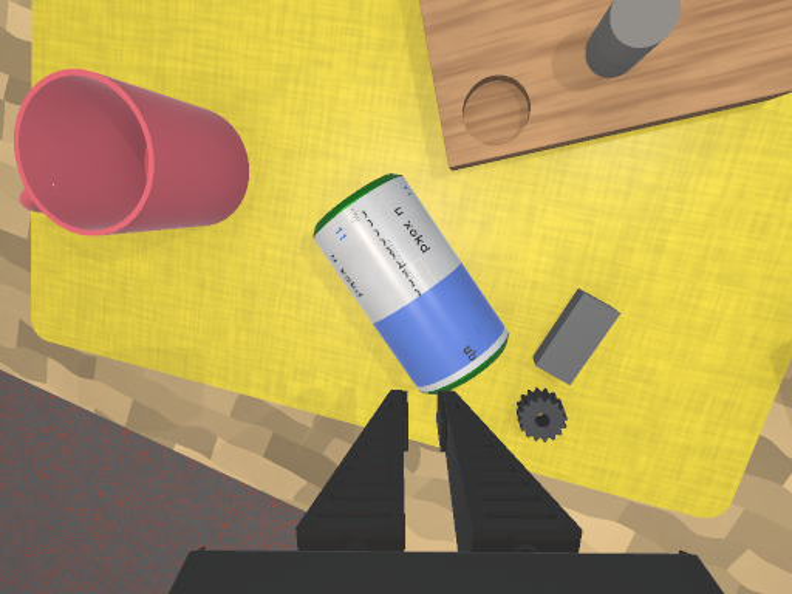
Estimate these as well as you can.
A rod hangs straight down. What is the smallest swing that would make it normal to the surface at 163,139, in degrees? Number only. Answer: 90
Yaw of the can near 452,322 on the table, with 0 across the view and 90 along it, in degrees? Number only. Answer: 55
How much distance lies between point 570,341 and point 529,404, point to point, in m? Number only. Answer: 0.050
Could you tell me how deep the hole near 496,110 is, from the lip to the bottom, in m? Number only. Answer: 0.013
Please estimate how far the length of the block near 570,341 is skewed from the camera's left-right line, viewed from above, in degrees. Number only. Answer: 62
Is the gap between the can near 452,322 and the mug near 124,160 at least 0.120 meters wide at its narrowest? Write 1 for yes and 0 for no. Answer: 0
